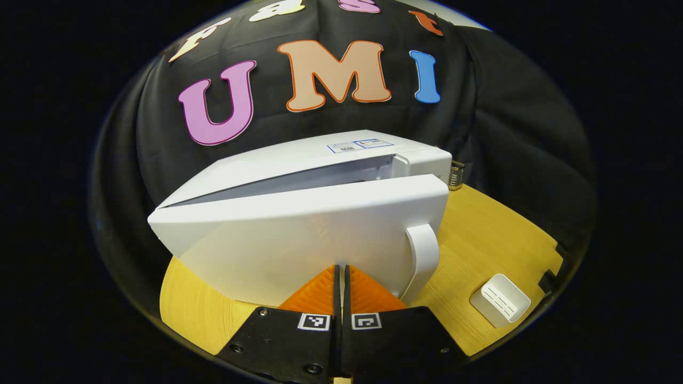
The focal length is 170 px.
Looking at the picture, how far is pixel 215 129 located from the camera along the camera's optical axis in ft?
1.326

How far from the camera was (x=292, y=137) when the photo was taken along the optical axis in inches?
19.47

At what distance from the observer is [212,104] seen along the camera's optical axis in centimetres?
35.2

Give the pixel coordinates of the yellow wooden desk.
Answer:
(496, 235)

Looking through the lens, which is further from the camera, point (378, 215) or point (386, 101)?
point (386, 101)

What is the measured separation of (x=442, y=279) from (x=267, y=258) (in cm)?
29.7

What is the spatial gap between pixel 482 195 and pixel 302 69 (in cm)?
75.8

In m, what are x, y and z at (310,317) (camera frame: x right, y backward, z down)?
(-0.016, -0.065, 0.070)

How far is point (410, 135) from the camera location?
0.584 m

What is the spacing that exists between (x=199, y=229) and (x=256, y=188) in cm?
7.6

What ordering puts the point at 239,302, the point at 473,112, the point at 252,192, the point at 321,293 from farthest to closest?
the point at 473,112 → the point at 239,302 → the point at 252,192 → the point at 321,293

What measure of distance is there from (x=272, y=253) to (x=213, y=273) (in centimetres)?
11.9

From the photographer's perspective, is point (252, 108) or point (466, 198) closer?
point (252, 108)

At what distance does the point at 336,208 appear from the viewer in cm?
11.0

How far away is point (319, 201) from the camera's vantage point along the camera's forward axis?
0.112 m

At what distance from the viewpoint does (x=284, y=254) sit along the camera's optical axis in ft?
0.419

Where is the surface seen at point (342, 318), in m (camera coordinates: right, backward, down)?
(0.000, -0.071, 0.077)

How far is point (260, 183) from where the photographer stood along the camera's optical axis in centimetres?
15.8
